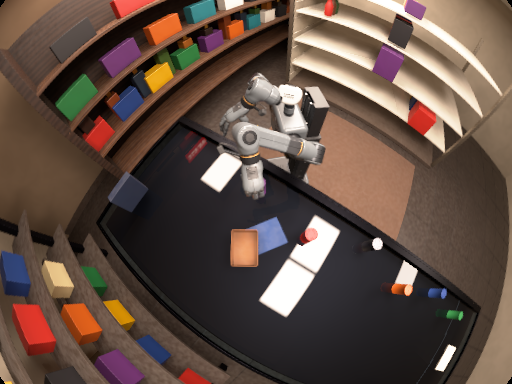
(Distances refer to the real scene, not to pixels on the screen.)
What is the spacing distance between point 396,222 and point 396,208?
18.2 centimetres

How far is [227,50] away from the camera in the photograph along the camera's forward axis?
245.5 cm

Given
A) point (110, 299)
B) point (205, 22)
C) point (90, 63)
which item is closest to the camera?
point (90, 63)

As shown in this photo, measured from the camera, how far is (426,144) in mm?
2156

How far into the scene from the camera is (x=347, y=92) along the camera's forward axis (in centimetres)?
254.9

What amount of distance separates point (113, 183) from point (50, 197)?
1.052 metres

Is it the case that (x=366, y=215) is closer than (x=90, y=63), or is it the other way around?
(x=90, y=63)

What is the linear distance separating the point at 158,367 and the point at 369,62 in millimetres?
3627

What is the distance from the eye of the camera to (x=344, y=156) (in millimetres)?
2208

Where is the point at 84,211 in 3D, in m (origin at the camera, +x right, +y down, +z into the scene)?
(-2.691, 0.306, 2.118)

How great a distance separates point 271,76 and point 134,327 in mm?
3912

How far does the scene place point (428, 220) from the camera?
182.3 cm

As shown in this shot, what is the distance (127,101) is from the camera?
139.2cm

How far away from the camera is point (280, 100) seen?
26.58 inches

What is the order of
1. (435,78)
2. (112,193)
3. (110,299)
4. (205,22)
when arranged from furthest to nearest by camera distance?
(435,78), (205,22), (110,299), (112,193)

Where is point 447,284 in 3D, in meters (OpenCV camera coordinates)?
(1.352, 0.653, 0.731)

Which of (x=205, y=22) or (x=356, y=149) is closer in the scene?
(x=205, y=22)

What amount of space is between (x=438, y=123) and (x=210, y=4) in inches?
140.53

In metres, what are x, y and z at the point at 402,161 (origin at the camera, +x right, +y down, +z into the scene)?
(2.111, -0.439, 2.152)

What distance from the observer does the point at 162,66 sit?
4.855ft

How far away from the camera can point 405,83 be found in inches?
62.83

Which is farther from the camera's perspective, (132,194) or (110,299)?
(110,299)

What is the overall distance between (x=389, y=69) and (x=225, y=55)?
7.854 ft
